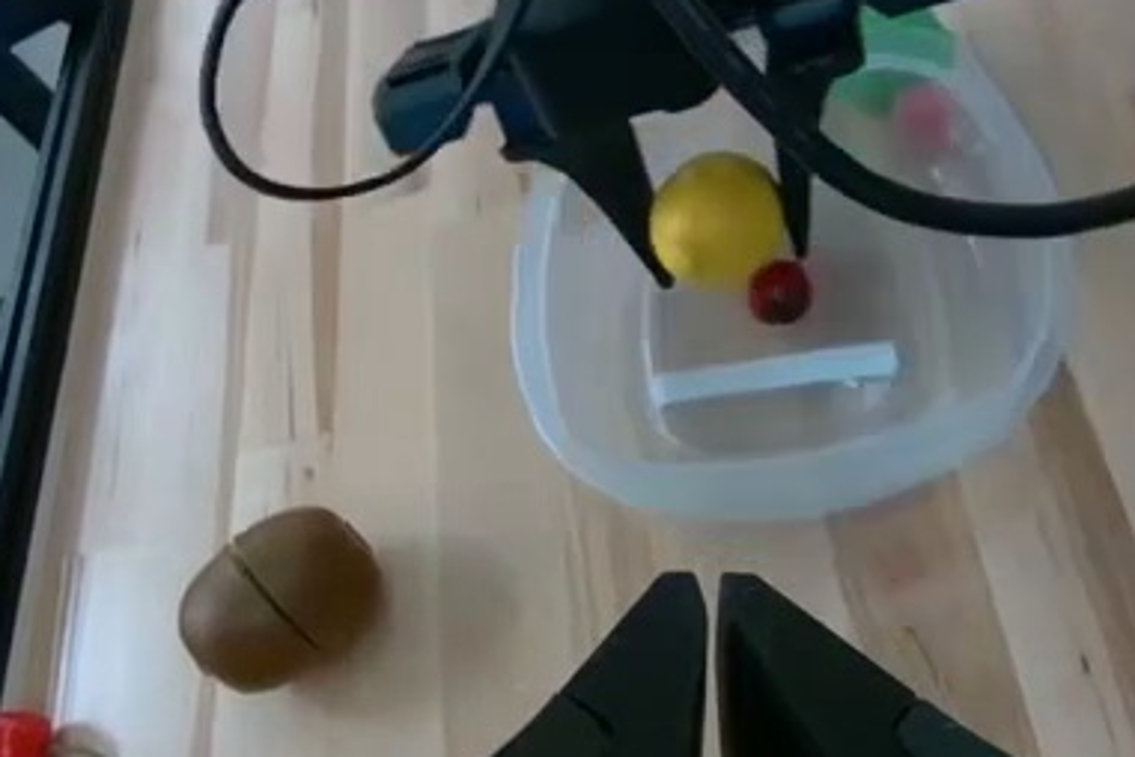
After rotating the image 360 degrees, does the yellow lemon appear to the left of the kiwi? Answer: No
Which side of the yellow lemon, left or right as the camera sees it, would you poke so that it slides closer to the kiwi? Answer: Right
